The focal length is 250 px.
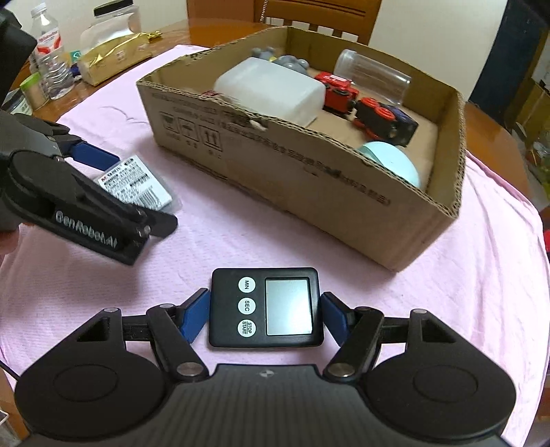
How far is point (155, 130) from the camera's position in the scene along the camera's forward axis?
0.209 meters

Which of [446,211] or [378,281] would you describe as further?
[378,281]

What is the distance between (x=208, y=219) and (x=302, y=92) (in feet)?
0.420

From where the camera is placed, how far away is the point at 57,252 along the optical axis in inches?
6.72

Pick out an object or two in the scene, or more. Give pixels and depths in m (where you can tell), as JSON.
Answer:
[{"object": "open cardboard box", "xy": [309, 171], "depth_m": 0.143}, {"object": "counter", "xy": [220, 31], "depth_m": 0.449}, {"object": "pink cloth", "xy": [240, 240], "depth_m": 0.182}, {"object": "water bottle", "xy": [51, 58]}, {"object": "red toy train", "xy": [339, 91], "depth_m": 0.217}, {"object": "black kitchen timer", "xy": [266, 306], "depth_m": 0.142}]

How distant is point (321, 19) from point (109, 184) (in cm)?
79.2

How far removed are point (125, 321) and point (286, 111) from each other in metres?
0.177

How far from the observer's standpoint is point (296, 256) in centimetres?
17.7

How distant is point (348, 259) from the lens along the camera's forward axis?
0.578 feet

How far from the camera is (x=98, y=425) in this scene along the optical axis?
0.030 m

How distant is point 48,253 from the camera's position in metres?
0.169

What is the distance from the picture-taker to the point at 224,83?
0.196 m

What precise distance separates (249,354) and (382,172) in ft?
0.402

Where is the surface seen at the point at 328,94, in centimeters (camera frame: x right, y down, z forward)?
(6.4, -14.3, 22.6)

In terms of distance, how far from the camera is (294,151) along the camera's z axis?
0.450 feet

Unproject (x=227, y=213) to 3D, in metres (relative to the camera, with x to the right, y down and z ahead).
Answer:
(-0.030, -0.017, 0.193)

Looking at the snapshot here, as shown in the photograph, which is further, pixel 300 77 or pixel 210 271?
pixel 300 77

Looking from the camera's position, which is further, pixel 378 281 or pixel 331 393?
pixel 378 281
